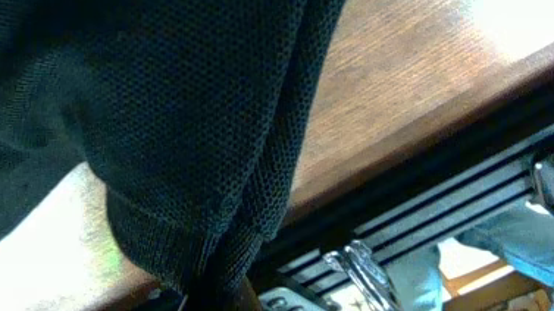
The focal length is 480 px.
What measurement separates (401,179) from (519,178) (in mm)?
56

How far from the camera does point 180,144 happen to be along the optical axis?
0.302 feet

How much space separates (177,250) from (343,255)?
149 millimetres

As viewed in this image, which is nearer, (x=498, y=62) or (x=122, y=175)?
(x=122, y=175)

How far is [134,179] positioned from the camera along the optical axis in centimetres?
9.6

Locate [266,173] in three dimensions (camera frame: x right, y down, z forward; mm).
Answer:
(-2, 4, 95)

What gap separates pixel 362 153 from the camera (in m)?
0.218

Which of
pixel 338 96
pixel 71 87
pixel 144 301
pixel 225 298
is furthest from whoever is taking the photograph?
pixel 144 301

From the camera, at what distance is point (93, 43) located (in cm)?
9.6

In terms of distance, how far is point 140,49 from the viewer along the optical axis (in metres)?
0.090

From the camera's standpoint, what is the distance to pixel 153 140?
0.307 feet

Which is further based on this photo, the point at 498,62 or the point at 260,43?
the point at 498,62

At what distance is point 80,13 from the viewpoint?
9.8 centimetres

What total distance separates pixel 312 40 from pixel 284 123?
17mm

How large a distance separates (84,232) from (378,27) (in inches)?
5.85

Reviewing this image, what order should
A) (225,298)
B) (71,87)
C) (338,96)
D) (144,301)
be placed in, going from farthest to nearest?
(144,301) → (338,96) → (71,87) → (225,298)

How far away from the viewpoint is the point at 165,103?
92mm

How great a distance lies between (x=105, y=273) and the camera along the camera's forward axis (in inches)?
9.27

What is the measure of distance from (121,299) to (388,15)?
0.666ft

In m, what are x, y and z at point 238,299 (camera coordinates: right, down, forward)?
(-0.007, 0.024, 0.081)

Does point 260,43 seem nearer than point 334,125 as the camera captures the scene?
Yes

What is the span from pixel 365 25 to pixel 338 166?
7.6cm

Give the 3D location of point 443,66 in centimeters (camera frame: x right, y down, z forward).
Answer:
(6.4, -3.5, 19.0)
